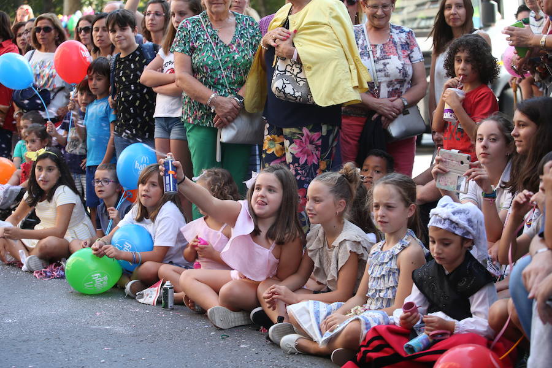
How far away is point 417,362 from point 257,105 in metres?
4.15

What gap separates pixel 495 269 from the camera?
7.06m

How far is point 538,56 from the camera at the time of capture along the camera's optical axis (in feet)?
27.2

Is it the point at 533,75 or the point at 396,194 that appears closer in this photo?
the point at 396,194

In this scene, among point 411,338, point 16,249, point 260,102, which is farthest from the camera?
point 16,249

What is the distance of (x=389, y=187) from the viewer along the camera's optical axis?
23.8 ft

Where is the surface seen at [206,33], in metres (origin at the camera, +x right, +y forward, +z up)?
(-0.52, 10.13, 1.13)

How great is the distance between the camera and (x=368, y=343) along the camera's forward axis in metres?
6.19

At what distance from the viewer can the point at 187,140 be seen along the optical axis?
36.2 ft

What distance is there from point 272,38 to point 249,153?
5.68 feet

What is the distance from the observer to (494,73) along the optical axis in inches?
353

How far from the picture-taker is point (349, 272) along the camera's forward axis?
305 inches

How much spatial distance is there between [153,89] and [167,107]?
1.54 ft

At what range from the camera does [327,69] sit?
28.7 ft

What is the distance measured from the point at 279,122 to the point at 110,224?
2.74 metres

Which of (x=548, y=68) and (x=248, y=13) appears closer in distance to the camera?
(x=548, y=68)

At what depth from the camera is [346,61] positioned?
8840 millimetres

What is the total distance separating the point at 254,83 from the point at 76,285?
1938 mm

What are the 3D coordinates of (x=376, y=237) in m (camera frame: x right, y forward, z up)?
(0.63, 8.53, -0.34)

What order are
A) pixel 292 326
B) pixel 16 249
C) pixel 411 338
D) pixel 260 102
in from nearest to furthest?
pixel 411 338 < pixel 292 326 < pixel 260 102 < pixel 16 249

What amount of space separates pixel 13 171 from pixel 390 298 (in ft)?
26.4

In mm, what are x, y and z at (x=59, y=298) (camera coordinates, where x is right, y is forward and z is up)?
(-1569, 9751, -828)
